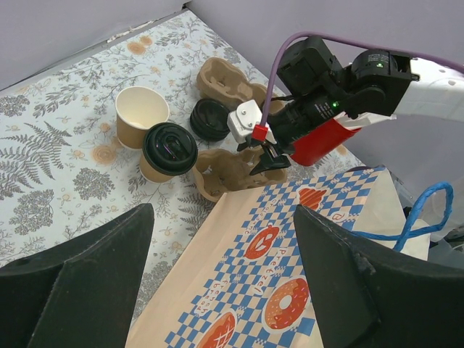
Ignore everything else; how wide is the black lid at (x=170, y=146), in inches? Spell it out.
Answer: Three inches
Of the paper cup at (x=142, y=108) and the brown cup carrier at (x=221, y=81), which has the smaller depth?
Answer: The paper cup
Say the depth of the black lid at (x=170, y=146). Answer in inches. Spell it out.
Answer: Seventeen inches
